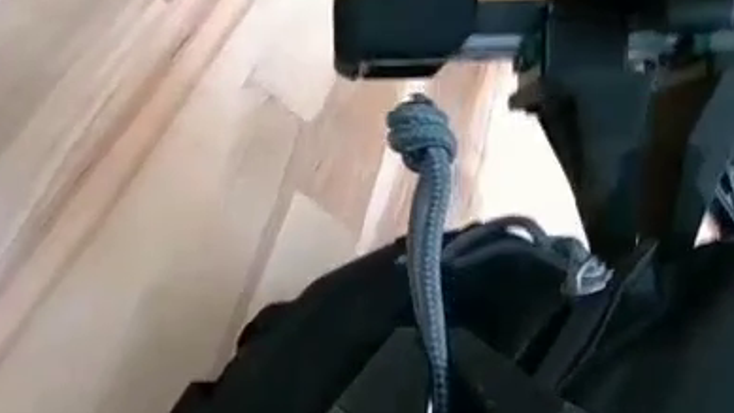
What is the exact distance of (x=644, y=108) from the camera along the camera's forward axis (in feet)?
0.61

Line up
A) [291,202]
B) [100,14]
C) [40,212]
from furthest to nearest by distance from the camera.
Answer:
1. [291,202]
2. [100,14]
3. [40,212]

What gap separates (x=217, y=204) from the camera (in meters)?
0.25

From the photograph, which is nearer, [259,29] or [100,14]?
[100,14]

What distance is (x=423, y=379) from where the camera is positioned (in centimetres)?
8.1

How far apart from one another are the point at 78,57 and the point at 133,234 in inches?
2.73

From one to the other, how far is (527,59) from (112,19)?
161 mm

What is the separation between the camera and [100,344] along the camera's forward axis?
0.688 ft

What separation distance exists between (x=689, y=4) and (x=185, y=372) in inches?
8.05

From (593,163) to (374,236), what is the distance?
141 mm

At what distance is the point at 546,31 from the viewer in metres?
0.18

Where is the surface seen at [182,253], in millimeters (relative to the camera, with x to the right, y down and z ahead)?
(-72, 19, 237)

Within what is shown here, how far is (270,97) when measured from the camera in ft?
0.93

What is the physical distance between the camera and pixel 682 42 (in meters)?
0.18

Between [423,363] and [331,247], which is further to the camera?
[331,247]

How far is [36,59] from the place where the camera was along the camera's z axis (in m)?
0.22

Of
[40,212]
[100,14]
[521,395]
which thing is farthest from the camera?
[100,14]

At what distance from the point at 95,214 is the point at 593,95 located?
172 millimetres

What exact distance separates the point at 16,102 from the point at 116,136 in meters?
0.03

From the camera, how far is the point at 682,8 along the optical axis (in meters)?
0.17

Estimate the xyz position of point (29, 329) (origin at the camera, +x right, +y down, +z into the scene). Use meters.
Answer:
(-0.110, 0.040, 0.197)

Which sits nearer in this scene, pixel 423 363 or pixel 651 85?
pixel 423 363

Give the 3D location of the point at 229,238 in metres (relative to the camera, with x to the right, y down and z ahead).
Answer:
(-0.057, 0.013, 0.252)
